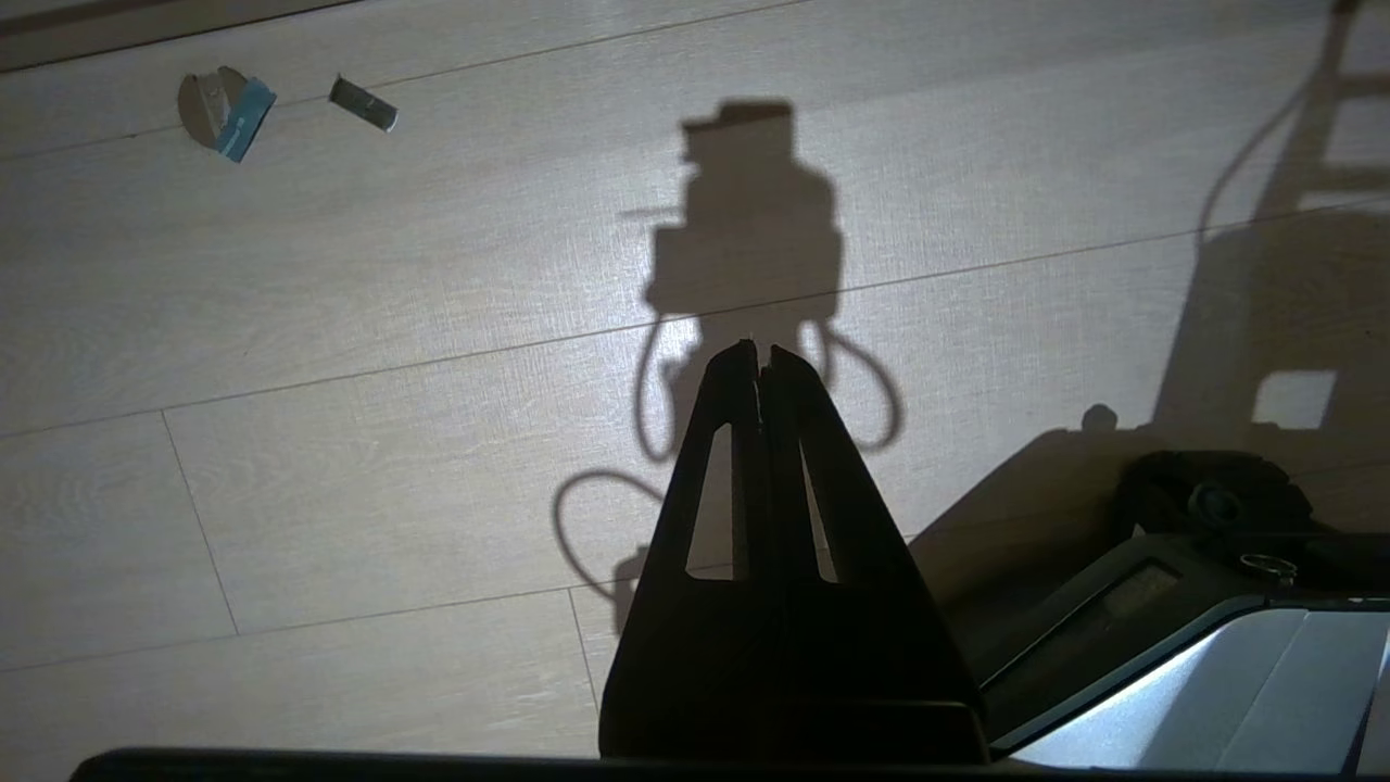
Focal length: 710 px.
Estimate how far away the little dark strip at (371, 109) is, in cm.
48.3
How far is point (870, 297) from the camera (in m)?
0.513
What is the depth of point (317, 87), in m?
0.492
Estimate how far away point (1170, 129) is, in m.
0.483
